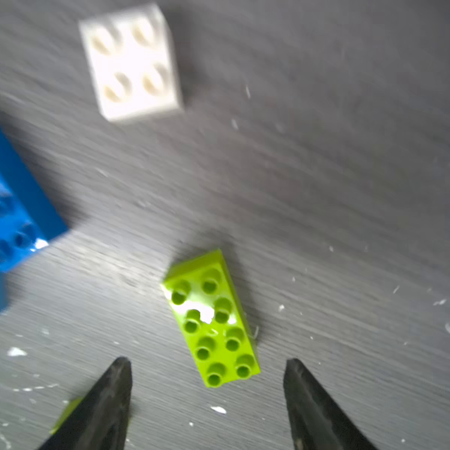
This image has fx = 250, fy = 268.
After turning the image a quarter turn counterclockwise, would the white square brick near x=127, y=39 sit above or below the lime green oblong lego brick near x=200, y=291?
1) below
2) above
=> 1) below
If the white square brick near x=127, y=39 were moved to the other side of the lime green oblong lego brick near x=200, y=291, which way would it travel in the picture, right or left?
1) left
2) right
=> 2) right
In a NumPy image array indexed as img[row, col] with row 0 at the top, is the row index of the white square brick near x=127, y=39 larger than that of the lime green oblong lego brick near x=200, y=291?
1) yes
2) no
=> 2) no
